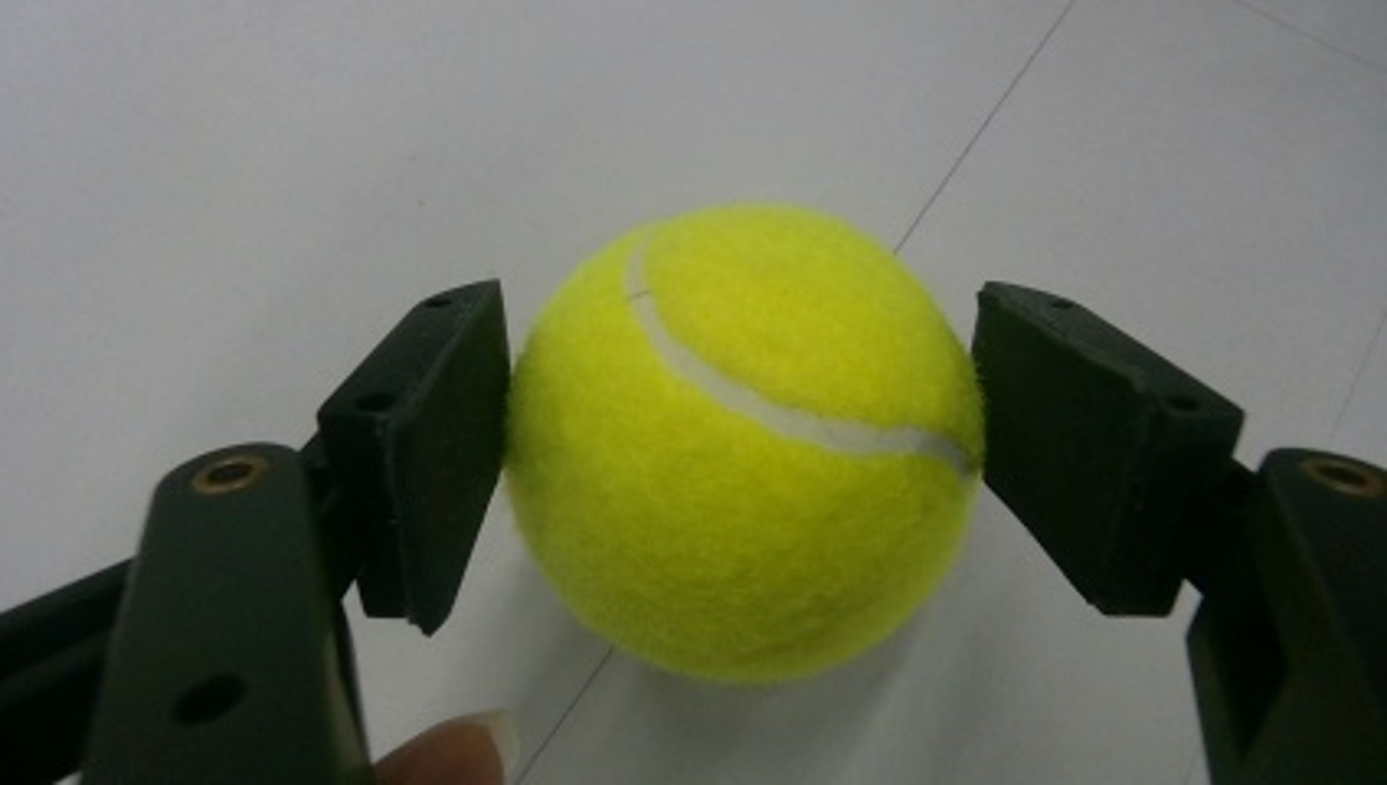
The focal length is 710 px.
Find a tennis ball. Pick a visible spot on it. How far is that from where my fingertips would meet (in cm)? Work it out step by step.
Where the fingertips would meet: at (724, 361), depth ≈ 10.8 cm
Tennis ball: at (744, 449), depth ≈ 6.4 cm
Forward = object depth - fingertip depth = 6.4 - 10.8 = -4.4 cm
Right of the fingertips ≈ 0.0 cm
Down from the fingertips ≈ 1.0 cm
Total distance = √(forward² + right² + down²) = √((-4.4)² + 0.0² + 1.0²) = 4.5 cm
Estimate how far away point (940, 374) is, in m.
0.074
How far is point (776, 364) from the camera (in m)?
0.065
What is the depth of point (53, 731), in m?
0.063
